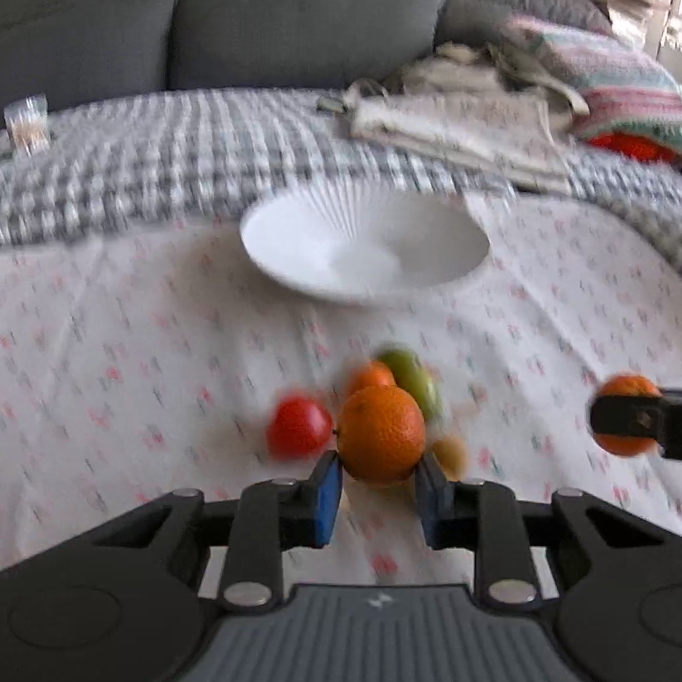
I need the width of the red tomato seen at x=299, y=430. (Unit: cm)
3.2 centimetres
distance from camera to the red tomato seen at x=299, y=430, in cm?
23.4 centimetres
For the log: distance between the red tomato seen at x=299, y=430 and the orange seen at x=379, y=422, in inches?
4.3 inches
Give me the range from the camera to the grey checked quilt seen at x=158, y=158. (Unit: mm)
420 millimetres
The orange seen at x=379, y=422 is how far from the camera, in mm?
134 millimetres
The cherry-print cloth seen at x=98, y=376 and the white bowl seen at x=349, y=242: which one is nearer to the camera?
The cherry-print cloth
